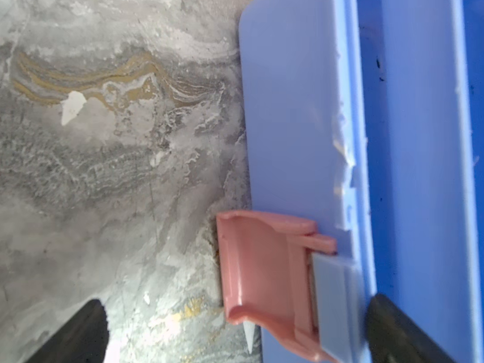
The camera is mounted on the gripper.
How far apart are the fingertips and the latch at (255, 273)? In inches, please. 1.6
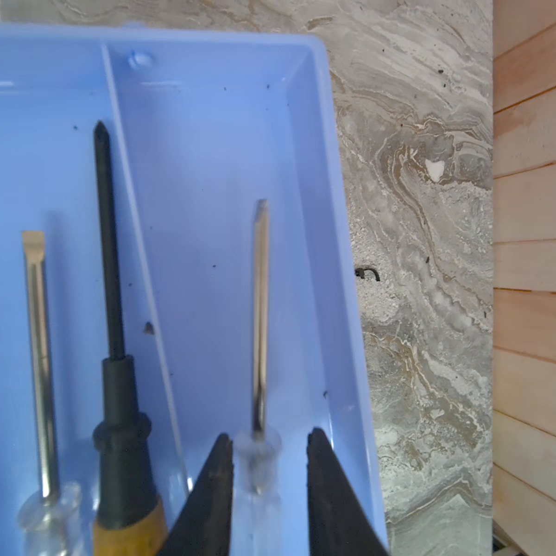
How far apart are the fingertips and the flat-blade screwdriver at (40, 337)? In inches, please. 2.8
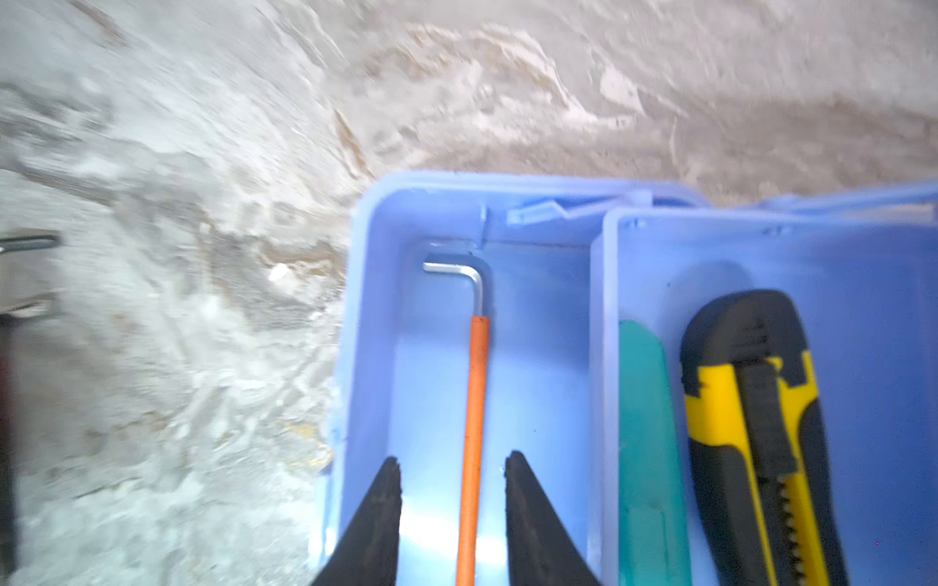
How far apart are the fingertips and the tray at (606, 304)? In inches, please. 2.7
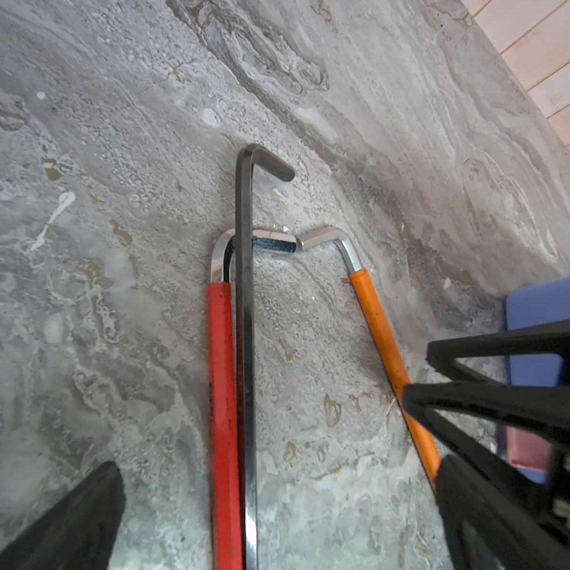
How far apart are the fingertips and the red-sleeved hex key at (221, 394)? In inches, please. 2.2
